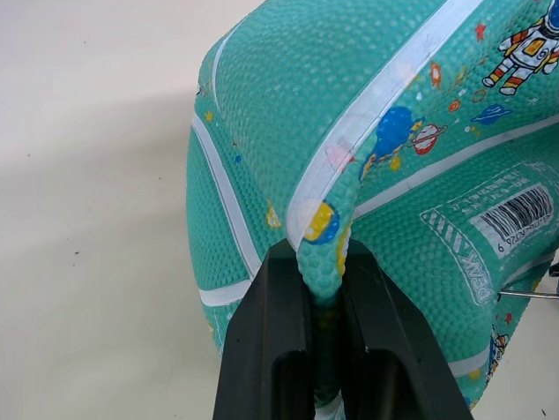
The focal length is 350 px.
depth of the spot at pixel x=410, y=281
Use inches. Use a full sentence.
The spot at pixel x=410, y=281 has a depth from the camera of 4.0 in.
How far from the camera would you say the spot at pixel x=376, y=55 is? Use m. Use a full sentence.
The range from the camera to the spot at pixel x=376, y=55 is 0.073 m.
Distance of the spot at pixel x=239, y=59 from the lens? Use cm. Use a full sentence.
The camera is separated from the spot at pixel x=239, y=59 by 10.2 cm.
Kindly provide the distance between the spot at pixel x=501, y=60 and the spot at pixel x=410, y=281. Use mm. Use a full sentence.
Between the spot at pixel x=501, y=60 and the spot at pixel x=410, y=281, the distance is 103 mm.
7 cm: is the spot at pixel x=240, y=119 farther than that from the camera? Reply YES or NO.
YES.
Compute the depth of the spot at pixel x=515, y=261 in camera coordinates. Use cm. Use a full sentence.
The depth of the spot at pixel x=515, y=261 is 12.4 cm.
